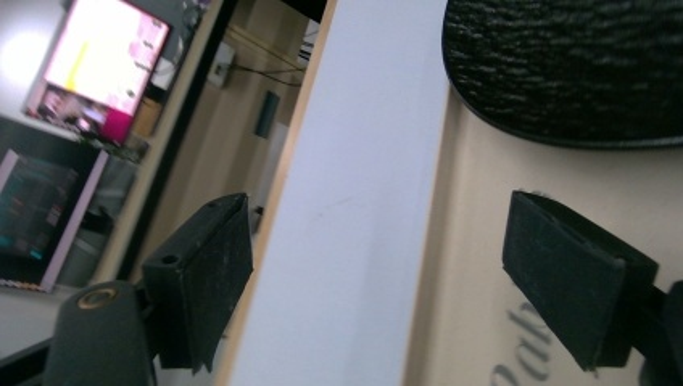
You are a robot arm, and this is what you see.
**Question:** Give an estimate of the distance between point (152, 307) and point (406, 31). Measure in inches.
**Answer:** 10.7

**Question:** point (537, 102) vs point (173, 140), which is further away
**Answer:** point (173, 140)

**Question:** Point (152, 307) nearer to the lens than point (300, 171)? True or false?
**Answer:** True.

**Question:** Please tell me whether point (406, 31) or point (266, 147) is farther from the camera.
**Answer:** point (266, 147)

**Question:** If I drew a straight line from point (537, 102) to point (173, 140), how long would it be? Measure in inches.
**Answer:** 36.7

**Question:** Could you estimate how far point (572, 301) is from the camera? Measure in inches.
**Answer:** 2.9

